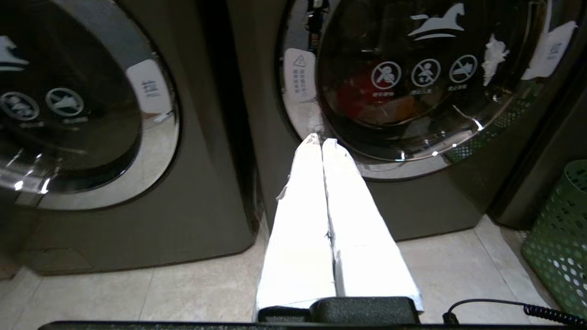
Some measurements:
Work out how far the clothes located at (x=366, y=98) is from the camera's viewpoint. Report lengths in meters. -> About 0.602 m.
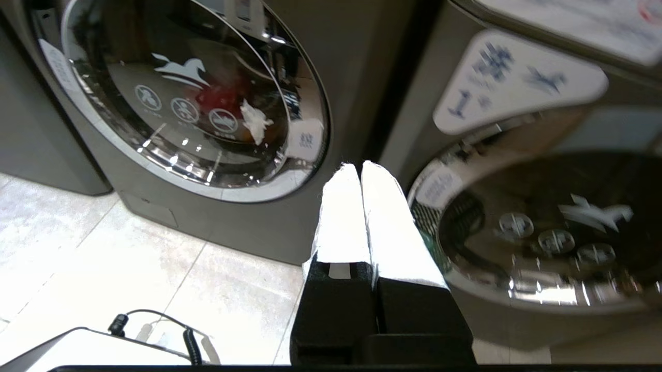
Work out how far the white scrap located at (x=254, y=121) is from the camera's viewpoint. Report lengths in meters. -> About 0.624 m.
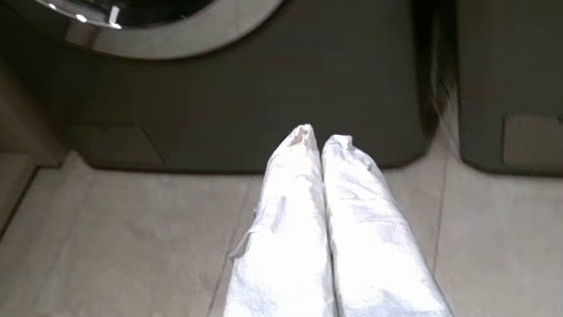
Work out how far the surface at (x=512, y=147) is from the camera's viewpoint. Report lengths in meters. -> About 0.921 m.
